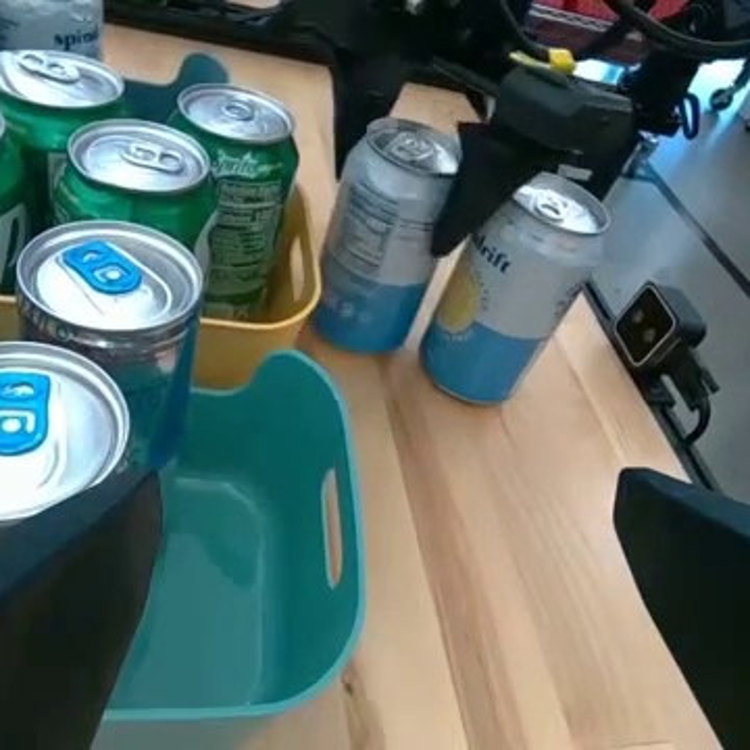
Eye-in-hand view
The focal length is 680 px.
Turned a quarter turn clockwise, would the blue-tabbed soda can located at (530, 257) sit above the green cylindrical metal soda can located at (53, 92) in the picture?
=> No.
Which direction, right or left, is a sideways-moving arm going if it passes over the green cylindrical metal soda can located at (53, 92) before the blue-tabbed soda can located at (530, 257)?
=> Right.
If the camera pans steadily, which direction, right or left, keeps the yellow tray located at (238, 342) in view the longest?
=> Left.
